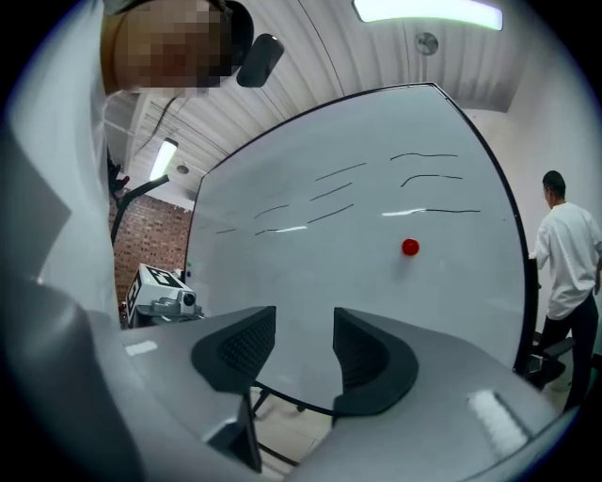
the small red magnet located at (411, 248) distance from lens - 0.201 meters
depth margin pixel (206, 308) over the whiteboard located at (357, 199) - 0.157 meters
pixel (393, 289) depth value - 0.202 meters
